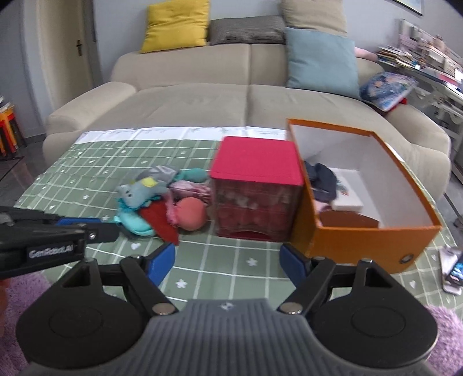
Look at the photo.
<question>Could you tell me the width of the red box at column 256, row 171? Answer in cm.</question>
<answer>The red box at column 256, row 171: about 11.5 cm.</answer>
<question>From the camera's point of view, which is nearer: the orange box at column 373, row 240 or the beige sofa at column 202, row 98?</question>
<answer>The orange box, by the look of it.</answer>
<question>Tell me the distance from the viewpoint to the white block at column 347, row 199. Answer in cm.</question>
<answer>It's about 36.3 cm away.</answer>
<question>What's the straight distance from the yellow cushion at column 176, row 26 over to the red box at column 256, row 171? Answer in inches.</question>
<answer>They're about 52.8 in apart.</answer>
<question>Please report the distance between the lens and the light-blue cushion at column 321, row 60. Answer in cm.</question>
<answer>94.0 cm or so.</answer>
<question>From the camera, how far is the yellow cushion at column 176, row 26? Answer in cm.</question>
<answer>Around 103.8 cm.</answer>
